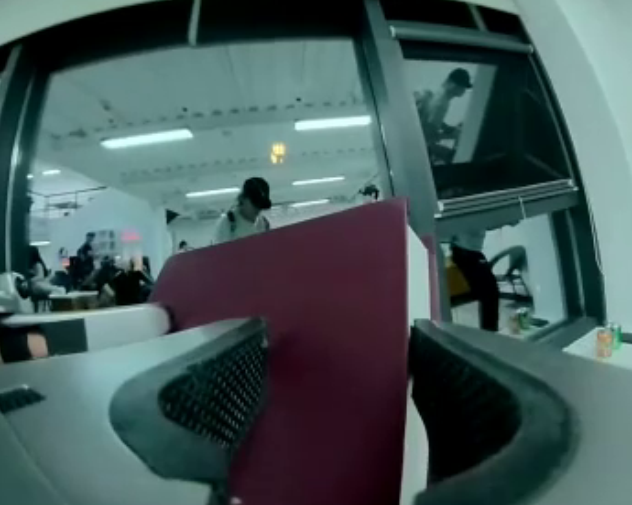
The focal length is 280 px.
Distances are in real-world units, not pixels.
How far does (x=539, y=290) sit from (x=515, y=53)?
4.389ft

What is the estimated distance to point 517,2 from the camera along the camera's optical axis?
885 mm

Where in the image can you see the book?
[316,335]

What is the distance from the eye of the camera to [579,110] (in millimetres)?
845

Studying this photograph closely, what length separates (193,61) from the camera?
217.2 centimetres

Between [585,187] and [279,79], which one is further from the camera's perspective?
[279,79]

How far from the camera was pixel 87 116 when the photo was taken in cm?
268.9

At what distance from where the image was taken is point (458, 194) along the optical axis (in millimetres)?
937

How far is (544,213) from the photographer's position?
38.49 inches

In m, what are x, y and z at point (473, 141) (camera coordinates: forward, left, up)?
(0.954, -0.647, 0.431)

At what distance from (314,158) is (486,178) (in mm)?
4507

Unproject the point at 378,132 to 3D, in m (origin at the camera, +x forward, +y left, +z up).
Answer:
(1.029, -0.253, 0.484)

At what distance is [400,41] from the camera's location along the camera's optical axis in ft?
2.94

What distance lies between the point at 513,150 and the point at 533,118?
0.27 m

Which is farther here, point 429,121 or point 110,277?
point 110,277

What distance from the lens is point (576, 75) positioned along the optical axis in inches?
30.99

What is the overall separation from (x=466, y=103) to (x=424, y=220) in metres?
0.60

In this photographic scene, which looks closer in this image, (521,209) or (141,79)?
(521,209)
